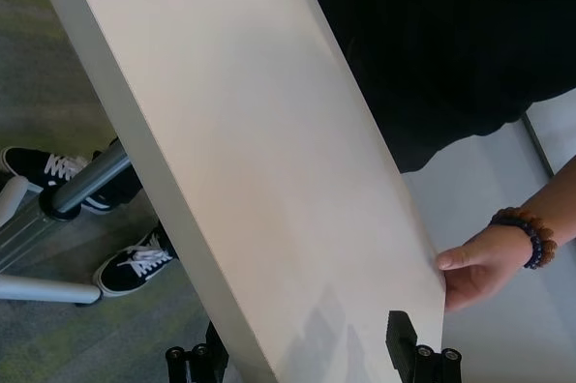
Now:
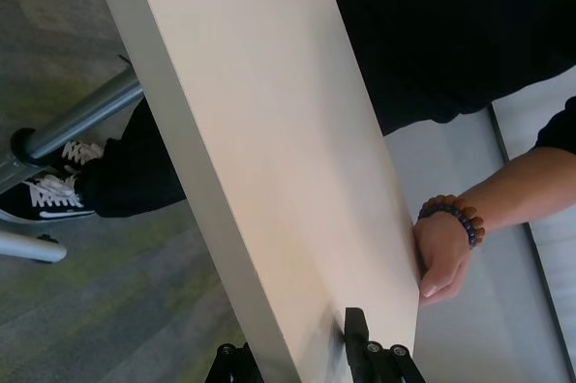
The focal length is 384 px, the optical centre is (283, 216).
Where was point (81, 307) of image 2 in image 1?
[154, 326]
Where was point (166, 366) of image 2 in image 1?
[231, 376]
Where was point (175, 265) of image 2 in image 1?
hidden
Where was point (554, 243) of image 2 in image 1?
out of view
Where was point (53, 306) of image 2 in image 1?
[131, 326]
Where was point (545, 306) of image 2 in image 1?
out of view
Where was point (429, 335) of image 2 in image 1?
[480, 330]
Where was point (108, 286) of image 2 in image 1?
[175, 305]
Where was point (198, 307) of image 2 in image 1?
hidden
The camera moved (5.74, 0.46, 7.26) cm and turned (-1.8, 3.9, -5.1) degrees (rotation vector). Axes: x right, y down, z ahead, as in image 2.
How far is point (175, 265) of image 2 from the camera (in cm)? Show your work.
In image 1: hidden, so can't triangulate
Estimated depth: about 125.7 cm
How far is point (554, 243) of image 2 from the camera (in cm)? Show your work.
In image 1: out of view, so can't triangulate
Estimated depth: about 106.5 cm
